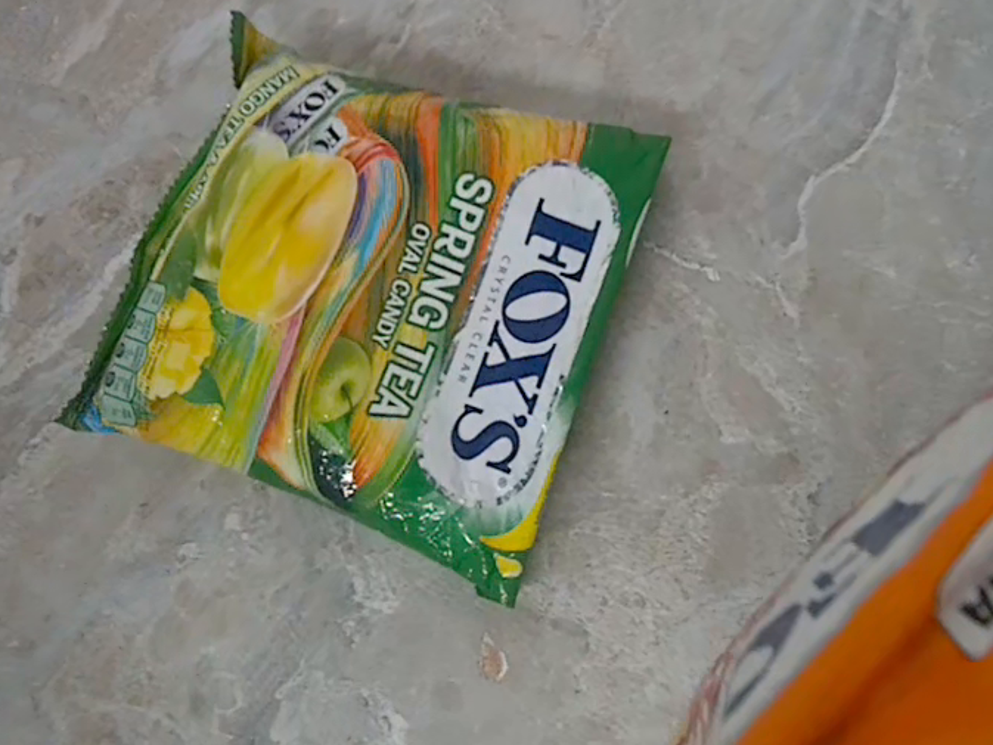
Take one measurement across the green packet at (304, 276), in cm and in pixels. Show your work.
True size: about 14.5 cm
Opposite edges: (150, 224), (588, 372)
Size in pixels = sqrt((588 - 150)^2 + (372 - 224)^2) = 462 px
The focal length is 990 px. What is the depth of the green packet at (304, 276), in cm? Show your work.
Depth = focal length * true size / size in pixels = 990 * 14.5 / 462 = 31.1 cm
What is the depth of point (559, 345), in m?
0.28
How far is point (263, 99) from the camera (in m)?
0.31
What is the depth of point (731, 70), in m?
0.33
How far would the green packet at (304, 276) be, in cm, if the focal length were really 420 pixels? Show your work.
Depth = focal length * true size / size in pixels = 420 * 14.5 / 462 = 13.2 cm
